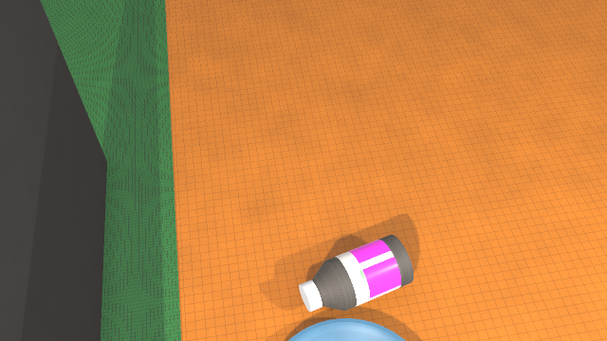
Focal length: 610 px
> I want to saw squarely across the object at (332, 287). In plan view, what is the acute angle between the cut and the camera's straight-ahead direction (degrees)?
About 24 deg
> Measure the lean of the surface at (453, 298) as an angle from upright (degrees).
About 90 deg
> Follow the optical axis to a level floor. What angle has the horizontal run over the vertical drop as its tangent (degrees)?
About 38 deg
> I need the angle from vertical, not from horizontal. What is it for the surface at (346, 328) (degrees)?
About 52 deg
